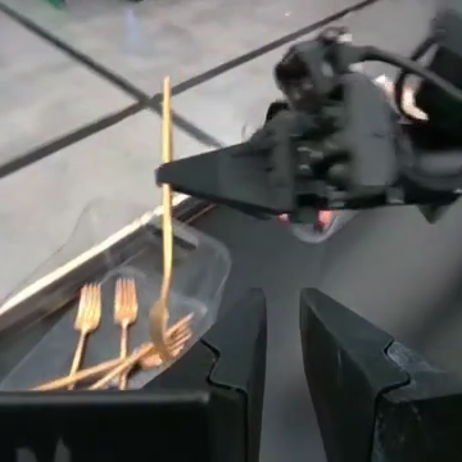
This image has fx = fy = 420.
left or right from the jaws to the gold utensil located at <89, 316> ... left
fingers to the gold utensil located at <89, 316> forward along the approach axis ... 30.3cm
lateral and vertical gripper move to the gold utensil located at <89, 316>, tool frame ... 18.4cm left, 18.5cm down
